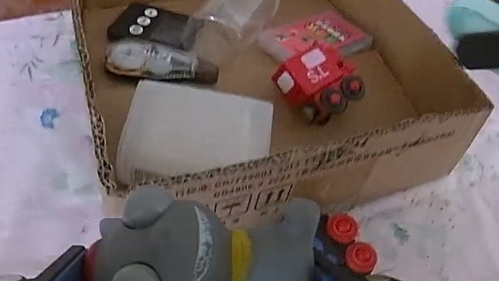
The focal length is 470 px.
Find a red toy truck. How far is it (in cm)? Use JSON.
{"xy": [318, 83], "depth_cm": 30.6}
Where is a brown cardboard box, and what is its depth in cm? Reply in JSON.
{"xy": [412, 83], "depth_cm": 34.2}
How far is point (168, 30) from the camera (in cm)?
36.9
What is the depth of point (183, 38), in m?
0.346
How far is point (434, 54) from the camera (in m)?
0.311
